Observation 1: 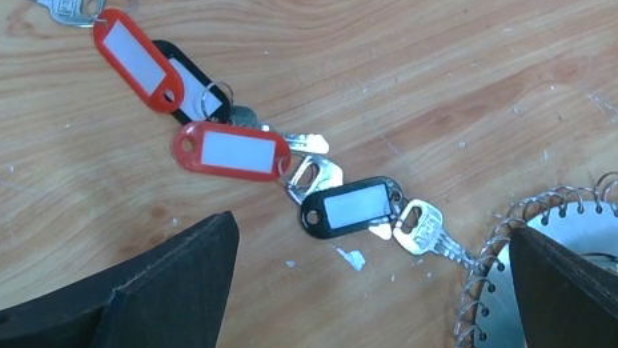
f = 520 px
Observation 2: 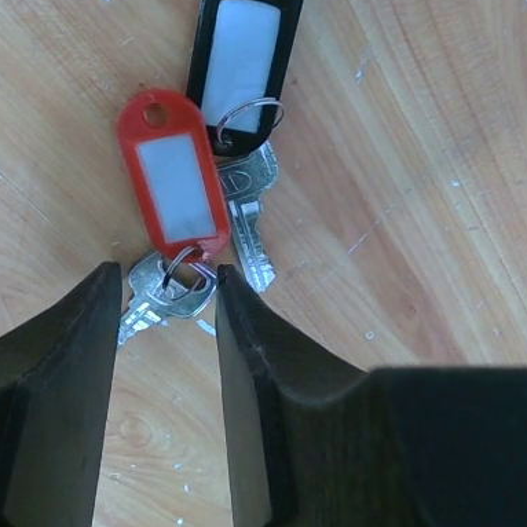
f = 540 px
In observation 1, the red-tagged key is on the left.
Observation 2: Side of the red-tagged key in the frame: left.
